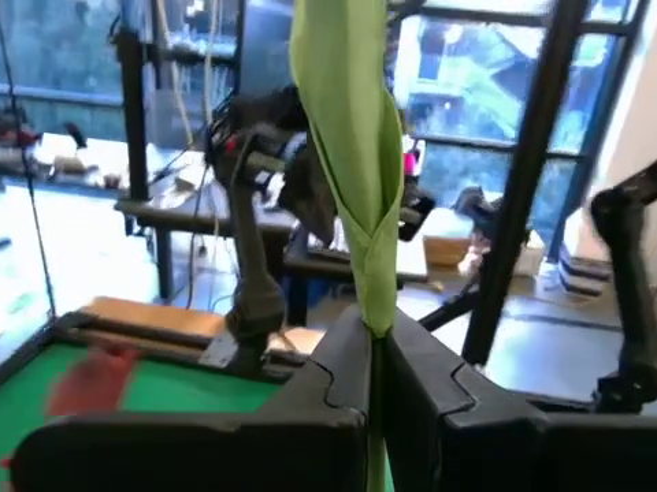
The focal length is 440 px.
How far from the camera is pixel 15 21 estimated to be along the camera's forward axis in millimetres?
3106

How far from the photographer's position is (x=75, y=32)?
10.184 ft

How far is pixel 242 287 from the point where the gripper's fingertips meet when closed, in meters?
0.611

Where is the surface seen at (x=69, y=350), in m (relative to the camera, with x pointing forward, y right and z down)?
(0.786, -0.462, 0.187)

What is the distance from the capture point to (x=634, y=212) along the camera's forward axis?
64.8 cm

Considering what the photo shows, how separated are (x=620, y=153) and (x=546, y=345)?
1326mm

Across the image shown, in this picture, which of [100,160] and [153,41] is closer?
[153,41]

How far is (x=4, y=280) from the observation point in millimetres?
2567

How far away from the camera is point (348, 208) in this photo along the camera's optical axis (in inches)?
3.82

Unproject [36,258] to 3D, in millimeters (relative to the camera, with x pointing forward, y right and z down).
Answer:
(2844, -1880, 84)

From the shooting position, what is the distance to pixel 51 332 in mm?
799

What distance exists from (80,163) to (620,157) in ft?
10.195

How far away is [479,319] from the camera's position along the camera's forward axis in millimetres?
636

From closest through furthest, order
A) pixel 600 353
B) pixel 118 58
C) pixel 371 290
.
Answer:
1. pixel 371 290
2. pixel 118 58
3. pixel 600 353

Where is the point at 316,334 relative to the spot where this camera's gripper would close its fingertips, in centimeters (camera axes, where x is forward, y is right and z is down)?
(78.6, -3.5, 15.8)

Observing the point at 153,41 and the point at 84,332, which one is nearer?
the point at 84,332

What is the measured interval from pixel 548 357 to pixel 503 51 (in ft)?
6.651

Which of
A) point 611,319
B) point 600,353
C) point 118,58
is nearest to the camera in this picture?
point 118,58

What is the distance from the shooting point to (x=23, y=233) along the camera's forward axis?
3135mm

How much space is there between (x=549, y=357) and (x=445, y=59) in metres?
2.053

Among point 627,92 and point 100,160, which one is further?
point 627,92

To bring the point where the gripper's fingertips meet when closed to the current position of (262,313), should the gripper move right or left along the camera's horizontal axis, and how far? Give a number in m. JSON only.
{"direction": "left", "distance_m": 0.117}

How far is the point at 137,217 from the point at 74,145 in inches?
62.61

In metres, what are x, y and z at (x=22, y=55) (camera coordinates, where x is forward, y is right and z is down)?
(3.193, -2.204, -1.375)

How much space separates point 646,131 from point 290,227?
2.715m

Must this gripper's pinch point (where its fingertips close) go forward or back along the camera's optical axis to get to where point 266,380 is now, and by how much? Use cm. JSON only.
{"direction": "forward", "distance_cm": 64.6}

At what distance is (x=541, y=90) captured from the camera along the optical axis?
52.0cm
